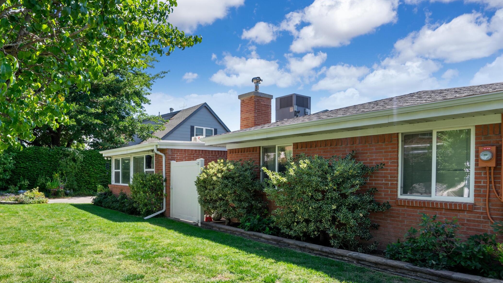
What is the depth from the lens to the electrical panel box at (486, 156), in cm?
509.4
